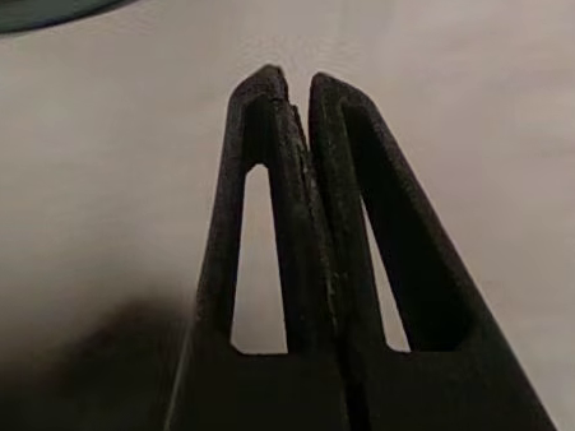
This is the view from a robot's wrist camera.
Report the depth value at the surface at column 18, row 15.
7.0 inches
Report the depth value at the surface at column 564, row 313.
20.1 inches
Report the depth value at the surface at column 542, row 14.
16.4 inches
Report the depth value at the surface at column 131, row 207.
20.3 inches
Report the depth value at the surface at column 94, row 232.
20.9 inches
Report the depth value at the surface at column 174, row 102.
18.6 inches
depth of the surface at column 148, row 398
18.2 inches
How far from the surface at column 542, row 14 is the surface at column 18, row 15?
12.2 inches
